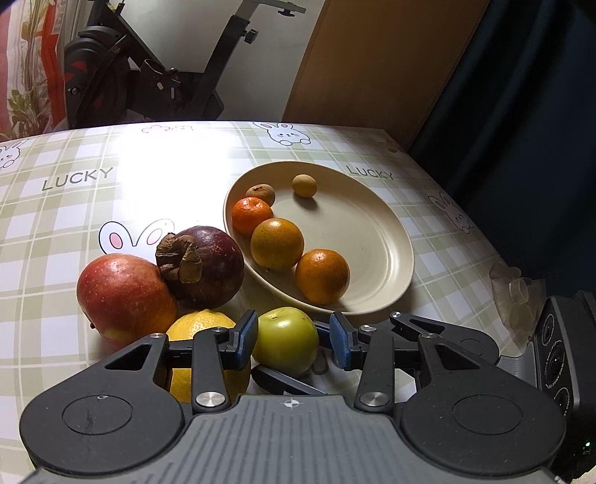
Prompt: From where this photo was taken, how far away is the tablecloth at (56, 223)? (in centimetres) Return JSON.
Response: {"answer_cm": 19.7}

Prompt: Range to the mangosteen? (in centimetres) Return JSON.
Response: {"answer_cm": 16.4}

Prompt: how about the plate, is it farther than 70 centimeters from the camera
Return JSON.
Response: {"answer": false}

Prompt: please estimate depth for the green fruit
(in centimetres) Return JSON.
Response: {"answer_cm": 15.7}

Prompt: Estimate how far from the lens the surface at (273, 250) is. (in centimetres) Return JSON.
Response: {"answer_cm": 21.4}

